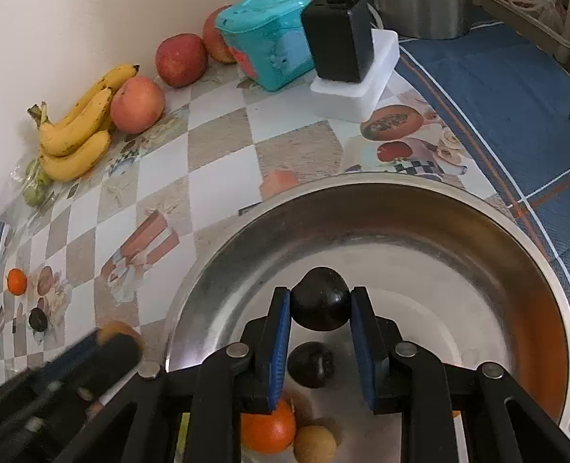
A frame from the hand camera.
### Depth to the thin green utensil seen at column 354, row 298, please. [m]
not in the image

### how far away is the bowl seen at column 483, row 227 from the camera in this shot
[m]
approx. 0.129 m

